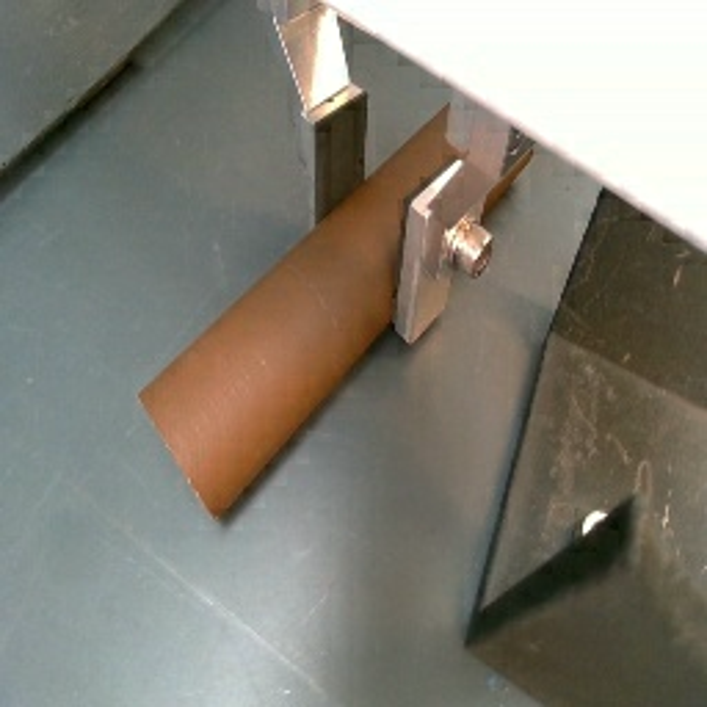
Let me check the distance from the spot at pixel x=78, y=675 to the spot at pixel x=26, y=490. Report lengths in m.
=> Roughly 0.045 meters in a straight line.
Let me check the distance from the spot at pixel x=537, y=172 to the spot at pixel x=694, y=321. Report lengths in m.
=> Roughly 0.077 meters in a straight line.
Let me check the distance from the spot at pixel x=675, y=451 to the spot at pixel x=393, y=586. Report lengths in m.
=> Roughly 0.085 meters in a straight line.
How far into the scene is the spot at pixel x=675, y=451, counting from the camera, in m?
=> Roughly 0.121 meters from the viewpoint.
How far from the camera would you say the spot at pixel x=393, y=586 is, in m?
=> About 0.114 meters from the camera.
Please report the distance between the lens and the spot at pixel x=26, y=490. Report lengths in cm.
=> The camera is 12.6 centimeters from the spot at pixel x=26, y=490.
